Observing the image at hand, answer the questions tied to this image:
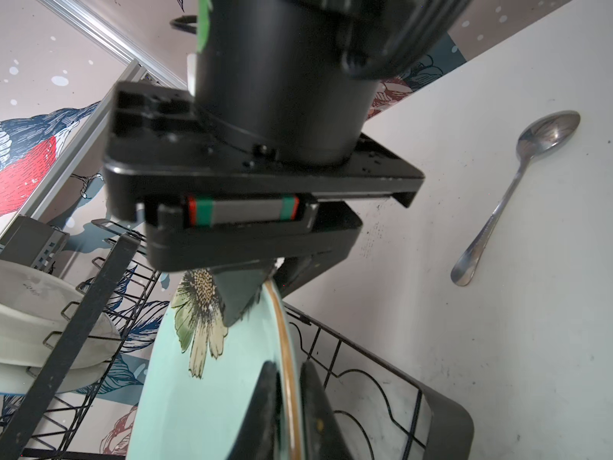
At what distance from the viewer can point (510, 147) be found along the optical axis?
0.26 meters

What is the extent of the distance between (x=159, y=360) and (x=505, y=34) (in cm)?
55.3

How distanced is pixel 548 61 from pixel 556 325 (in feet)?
0.79

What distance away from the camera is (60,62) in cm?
50.9

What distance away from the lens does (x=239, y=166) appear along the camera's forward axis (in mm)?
63

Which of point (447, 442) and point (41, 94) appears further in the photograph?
point (41, 94)

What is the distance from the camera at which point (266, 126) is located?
0.212ft

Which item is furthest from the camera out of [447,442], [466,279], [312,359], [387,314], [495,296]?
[312,359]

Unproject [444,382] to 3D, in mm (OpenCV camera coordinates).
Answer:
(107, 111, 214)

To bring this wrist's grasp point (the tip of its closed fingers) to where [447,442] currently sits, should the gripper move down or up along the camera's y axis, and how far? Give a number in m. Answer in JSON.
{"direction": "down", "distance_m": 0.062}

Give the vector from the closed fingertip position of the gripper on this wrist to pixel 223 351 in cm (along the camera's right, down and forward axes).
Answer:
(-3.9, 1.5, 4.9)

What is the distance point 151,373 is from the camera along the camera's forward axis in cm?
19.4

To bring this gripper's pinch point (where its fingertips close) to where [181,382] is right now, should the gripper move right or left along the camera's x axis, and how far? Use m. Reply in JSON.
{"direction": "left", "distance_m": 0.079}

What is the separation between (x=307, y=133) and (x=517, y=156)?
0.27 m

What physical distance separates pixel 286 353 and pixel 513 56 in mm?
388

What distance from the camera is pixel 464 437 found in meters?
0.17

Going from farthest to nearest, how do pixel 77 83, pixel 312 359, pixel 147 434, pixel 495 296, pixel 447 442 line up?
pixel 77 83 → pixel 312 359 → pixel 495 296 → pixel 147 434 → pixel 447 442

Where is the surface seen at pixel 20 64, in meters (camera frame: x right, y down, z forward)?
(-0.583, -0.314, 0.471)

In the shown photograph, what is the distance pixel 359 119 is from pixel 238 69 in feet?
0.12

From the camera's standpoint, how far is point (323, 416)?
0.07 meters

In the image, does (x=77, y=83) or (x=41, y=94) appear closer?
(x=41, y=94)

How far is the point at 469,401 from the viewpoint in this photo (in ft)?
0.65

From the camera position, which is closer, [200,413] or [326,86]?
[326,86]

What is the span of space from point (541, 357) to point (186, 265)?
0.744 feet

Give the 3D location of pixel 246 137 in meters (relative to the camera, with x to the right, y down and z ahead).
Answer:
(-0.016, -0.023, 0.067)

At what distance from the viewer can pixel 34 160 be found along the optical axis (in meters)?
0.47

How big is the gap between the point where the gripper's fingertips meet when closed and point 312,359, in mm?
223
